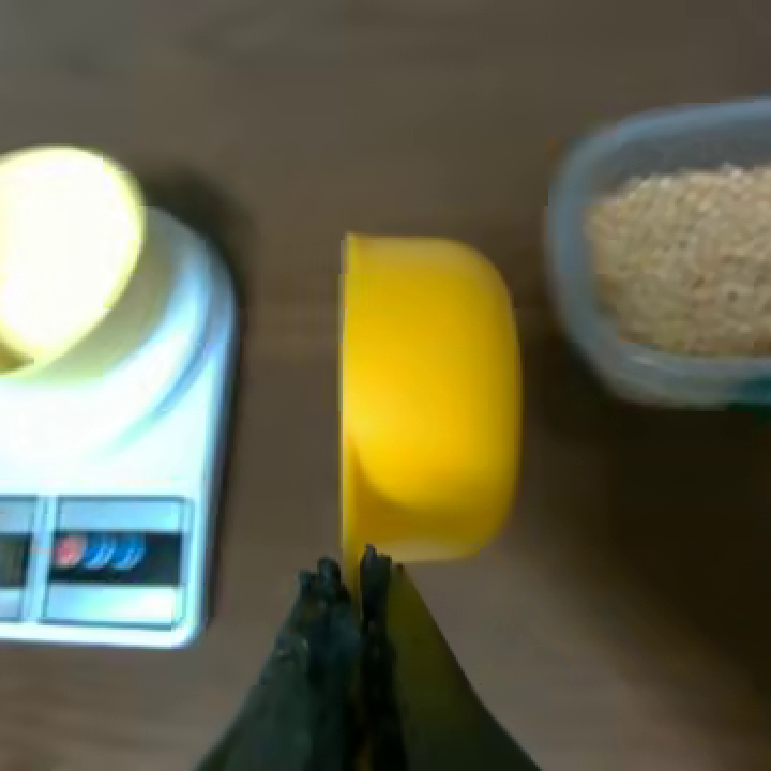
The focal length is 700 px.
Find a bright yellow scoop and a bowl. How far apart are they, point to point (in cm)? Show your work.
Bright yellow scoop: at (431, 397), depth ~ 10.7 cm
Bowl: at (18, 262), depth ~ 34.2 cm
Difference in the image plane ~ 18.3 cm
Depth difference = 34.2 - 10.7 = 23.5 cm
Total distance = sqrt(difference in the image plane**2 + depth difference**2) = sqrt(18.3**2 + 23.5**2) = 29.8 cm
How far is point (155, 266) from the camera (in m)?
0.312
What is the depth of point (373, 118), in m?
0.405
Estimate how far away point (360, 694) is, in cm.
6.5
